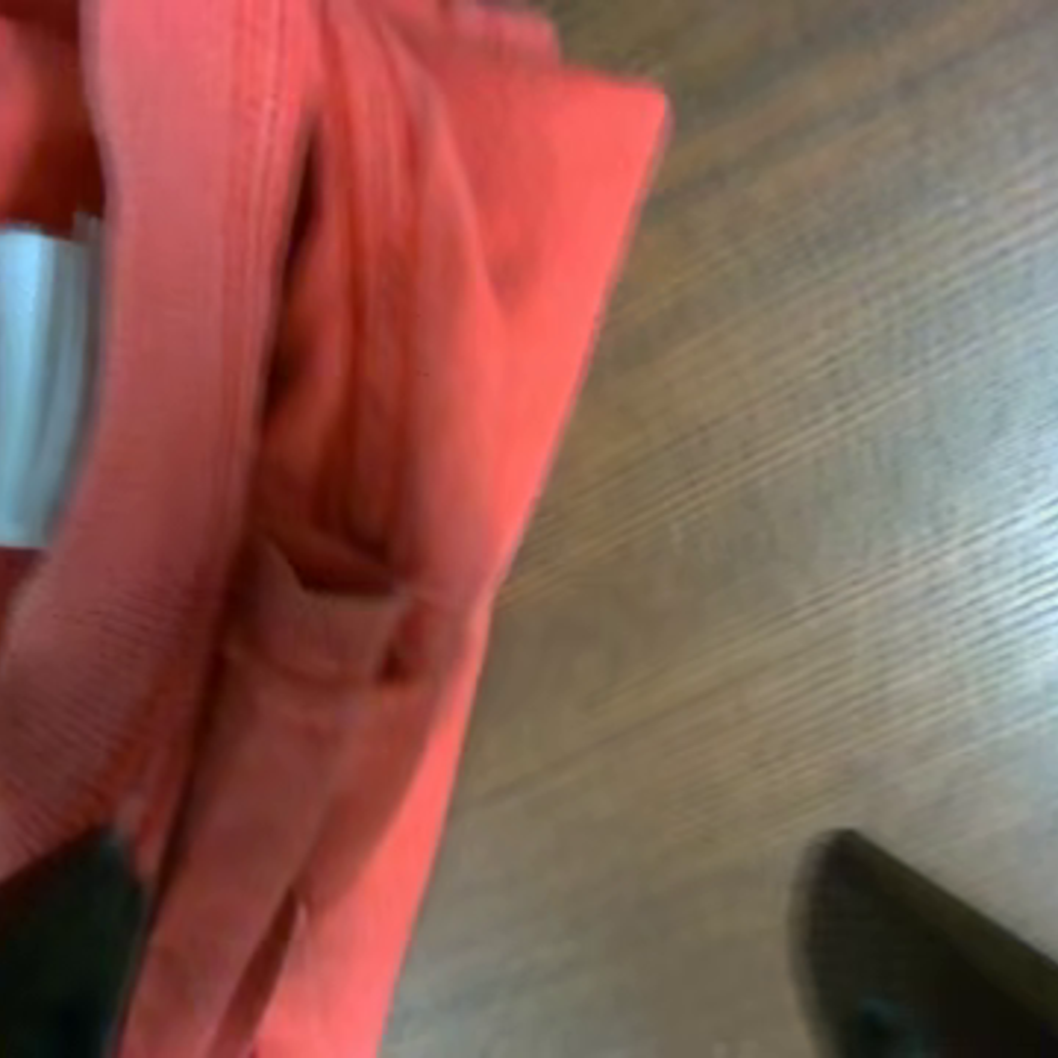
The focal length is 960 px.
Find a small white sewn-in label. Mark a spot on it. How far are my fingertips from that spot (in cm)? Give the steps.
Where the fingertips would meet: pixel (465, 876), depth: about 9.5 cm
Small white sewn-in label: pixel (27, 265), depth: about 10.0 cm
Forward = object depth - fingertip depth = 10.0 - 9.5 = 0.5 cm
Right of the fingertips: about -4.6 cm
Down from the fingertips: about -6.2 cm
Total distance = sqrt(forward^2 + right^2 + down^2) = sqrt(0.5^2 + (-4.6)^2 + (-6.2)^2) = 7.7 cm
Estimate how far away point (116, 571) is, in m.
0.096
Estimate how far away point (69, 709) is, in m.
0.100
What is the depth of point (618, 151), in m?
0.121
